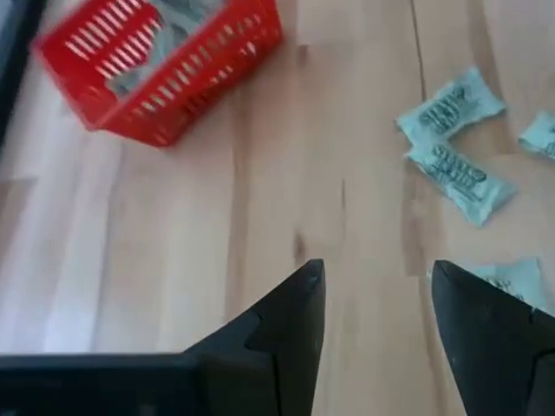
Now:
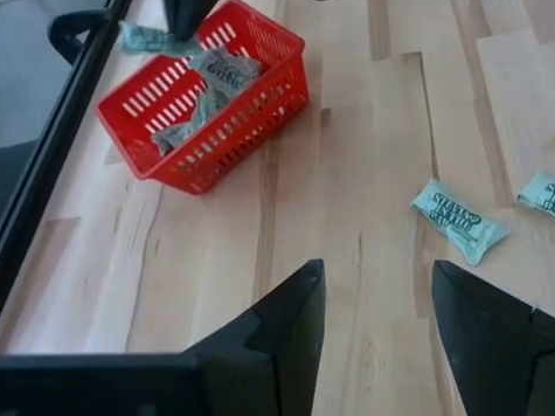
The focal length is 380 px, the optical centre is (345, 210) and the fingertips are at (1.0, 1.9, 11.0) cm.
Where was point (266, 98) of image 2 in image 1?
[233, 34]
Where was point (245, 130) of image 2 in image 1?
[211, 72]
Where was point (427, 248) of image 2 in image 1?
[417, 198]
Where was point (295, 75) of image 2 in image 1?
[264, 5]
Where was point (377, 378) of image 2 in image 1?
[364, 342]
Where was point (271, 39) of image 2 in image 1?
out of view
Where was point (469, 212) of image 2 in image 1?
[473, 168]
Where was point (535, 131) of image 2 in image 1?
[540, 62]
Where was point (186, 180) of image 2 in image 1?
[146, 131]
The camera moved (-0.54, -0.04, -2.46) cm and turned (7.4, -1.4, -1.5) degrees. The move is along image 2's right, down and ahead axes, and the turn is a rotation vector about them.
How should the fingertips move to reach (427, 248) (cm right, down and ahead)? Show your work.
Same point in image 1: (417, 198)
Lens distortion: small
With the camera's turn undone = (417, 198) rotated by (-7.4, 1.4, 1.5) degrees = (427, 249)
Parallax in y = 249 − 248 = 1 px, too small to triangulate
Estimated depth ≈ 23.7 cm
Right of the camera = (x − centre x) × depth ÷ focal length = (427 − 345) × 23.7 ÷ 380 = 5.1 cm
Down from the camera = (y − centre y) × depth ÷ focal length = (248 − 210) × 23.7 ÷ 380 = 2.4 cm
From the fingertips = (right, down, depth) − fingertips = (5.1, 2.4, 23.7) − (1.0, 1.9, 11.0) = (4.1, 0.5, 12.7) cm
Between the fingers? no
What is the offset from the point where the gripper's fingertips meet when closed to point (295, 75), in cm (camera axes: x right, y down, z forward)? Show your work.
Same point in image 1: (264, 5)
Lens distortion: small
With the camera's turn undone = (264, 5) rotated by (-7.4, 1.4, 1.5) degrees = (282, 64)
Parallax in x = 282 − 295 = -13 px
Pixels from centre = 282 − 345 = -63 px
Depth = (focal length × move right − pixels from centre × move ahead) ÷ parallax = (380 × (-0.54) − (-63) × (-2.46)) ÷ (-13) = (-205.2 − 154.98) ÷ (-13) = -360.18 ÷ (-13) = 27.7 cm
Right of the camera = (x − centre x) × depth ÷ focal length = (295 − 345) × 27.7 ÷ 380 = -3.6 cm
Down from the camera = (y − centre y) × depth ÷ focal length = (75 − 210) × 27.7 ÷ 380 = -9.8 cm
From the fingertips = (right, down, depth) − fingertips = (-3.6, -9.8, 27.7) − (1.0, 1.9, 11.0) = (-4.6, -11.7, 16.7) cm
Between the fingers? no
